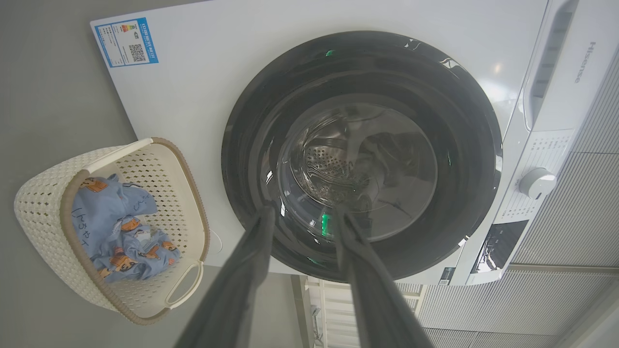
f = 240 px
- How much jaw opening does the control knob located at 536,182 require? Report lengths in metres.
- Roughly 0.056m.
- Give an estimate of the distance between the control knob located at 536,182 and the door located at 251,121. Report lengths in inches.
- Roughly 19.7in.
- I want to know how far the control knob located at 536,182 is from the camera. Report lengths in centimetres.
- Roughly 39.9cm.
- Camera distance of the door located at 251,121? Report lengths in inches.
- Roughly 15.4in.
